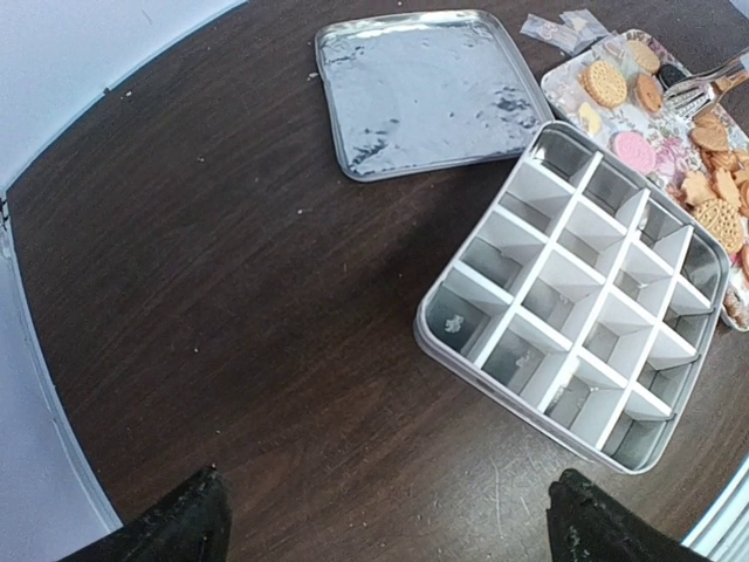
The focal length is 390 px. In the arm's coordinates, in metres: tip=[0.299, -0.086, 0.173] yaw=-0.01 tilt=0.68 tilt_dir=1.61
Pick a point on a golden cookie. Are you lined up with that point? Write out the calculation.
Golden cookie: pixel (604, 81)
Spot straight below the gripper: (397, 434)
Offset right in the picture ≈ 0.195 m
Offset up in the picture ≈ 0.294 m
Picture right, in the arm's axes = (cos(yaw), sin(yaw)) = (cos(-0.01), sin(-0.01)) = (1.000, -0.010)
Picture up, in the arm's axes = (-sin(yaw), cos(yaw)) = (0.010, 1.000)
Move = offset right × picture right + offset up × picture up = 0.195 × (1.000, -0.010) + 0.294 × (0.010, 1.000) = (0.198, 0.292) m
Target = tip + move = (0.299, -0.086) + (0.198, 0.292) = (0.497, 0.206) m
Distance to move = √(0.198² + 0.292²) = 0.353 m
Lined up (within 0.02 m)? 0.353 ≥ 0.02, so no
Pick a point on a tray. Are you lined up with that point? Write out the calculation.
Tray: pixel (578, 262)
Spot straight below the gripper: (397, 434)
Offset right in the picture ≈ 0.112 m
Offset up in the picture ≈ 0.103 m
Picture right, in the arm's axes = (cos(yaw), sin(yaw)) = (cos(-0.01), sin(-0.01)) = (1.000, -0.010)
Picture up, in the arm's axes = (-sin(yaw), cos(yaw)) = (0.010, 1.000)
Move = offset right × picture right + offset up × picture up = 0.112 × (1.000, -0.010) + 0.103 × (0.010, 1.000) = (0.113, 0.102) m
Target = tip + move = (0.299, -0.086) + (0.113, 0.102) = (0.412, 0.016) m
Distance to move = √(0.113² + 0.102²) = 0.152 m
Lined up (within 0.02 m)? 0.152 ≥ 0.02, so no
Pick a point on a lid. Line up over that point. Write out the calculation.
Lid: pixel (433, 90)
Spot straight below the gripper: (397, 434)
Offset right in the picture ≈ 0.032 m
Offset up in the picture ≈ 0.277 m
Picture right, in the arm's axes = (cos(yaw), sin(yaw)) = (cos(-0.01), sin(-0.01)) = (1.000, -0.010)
Picture up, in the arm's axes = (-sin(yaw), cos(yaw)) = (0.010, 1.000)
Move = offset right × picture right + offset up × picture up = 0.032 × (1.000, -0.010) + 0.277 × (0.010, 1.000) = (0.035, 0.277) m
Target = tip + move = (0.299, -0.086) + (0.035, 0.277) = (0.334, 0.191) m
Distance to move = √(0.035² + 0.277²) = 0.279 m
Lined up before the move (within 0.02 m)? 0.279 ≥ 0.02, so no
